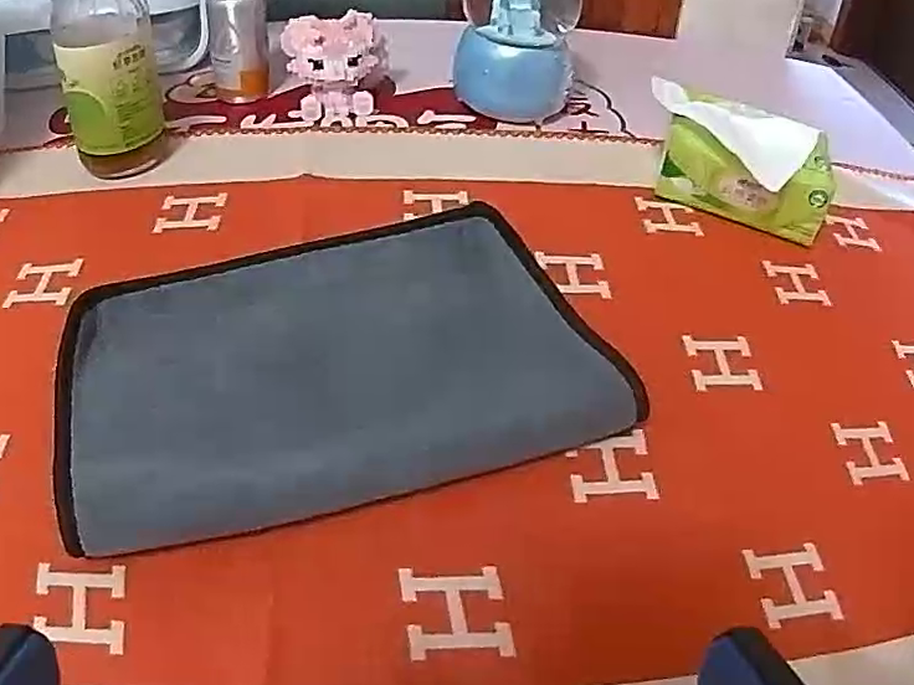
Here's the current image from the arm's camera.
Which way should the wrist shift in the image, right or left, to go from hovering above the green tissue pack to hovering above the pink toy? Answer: left
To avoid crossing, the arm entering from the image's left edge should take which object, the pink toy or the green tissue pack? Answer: the pink toy
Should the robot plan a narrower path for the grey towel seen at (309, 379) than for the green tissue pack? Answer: no
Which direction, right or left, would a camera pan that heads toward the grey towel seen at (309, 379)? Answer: left
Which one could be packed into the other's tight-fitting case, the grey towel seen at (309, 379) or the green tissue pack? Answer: the green tissue pack
